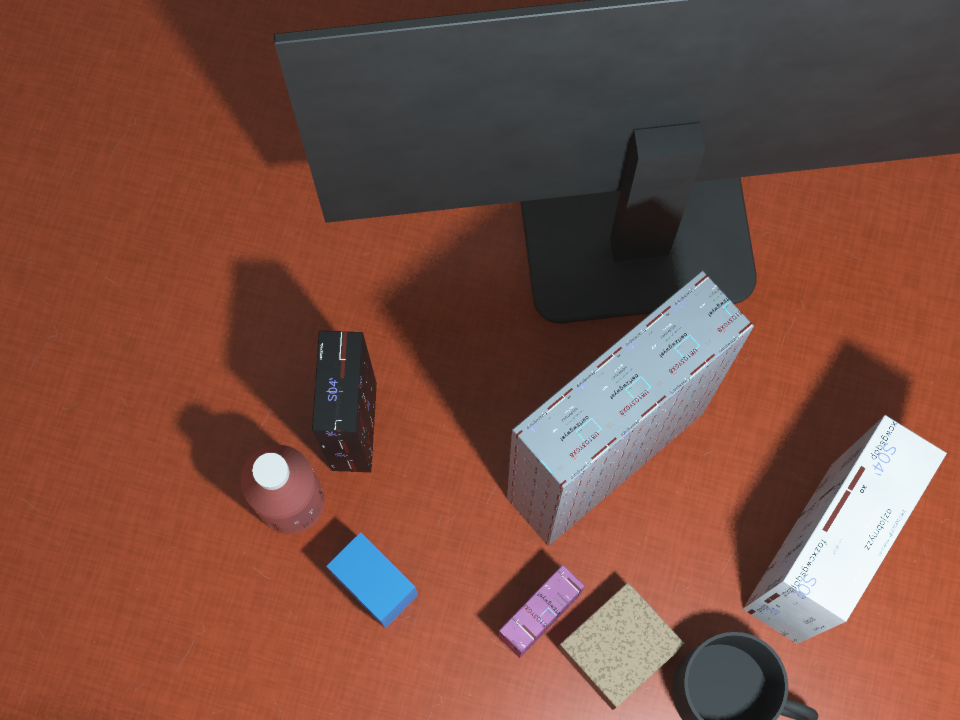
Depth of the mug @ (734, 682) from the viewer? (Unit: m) Around 1.49 m.
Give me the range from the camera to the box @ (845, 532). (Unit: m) Around 1.32 m.
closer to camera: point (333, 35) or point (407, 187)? Point (333, 35).
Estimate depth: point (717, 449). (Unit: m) Around 1.55 m.
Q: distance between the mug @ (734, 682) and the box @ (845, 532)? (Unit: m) Around 0.24 m.
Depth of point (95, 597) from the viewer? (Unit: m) Around 1.52 m.
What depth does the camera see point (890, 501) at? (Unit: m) Around 1.32 m.
